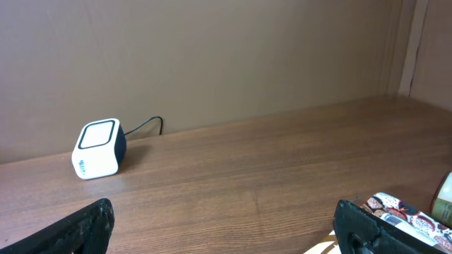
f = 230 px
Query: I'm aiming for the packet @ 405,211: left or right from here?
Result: Right for the packet @ 405,211.
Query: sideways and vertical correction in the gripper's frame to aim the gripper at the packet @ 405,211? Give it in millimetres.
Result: It's 218 millimetres to the right and 135 millimetres down.
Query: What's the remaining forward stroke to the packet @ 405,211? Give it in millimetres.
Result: Close to 135 millimetres.
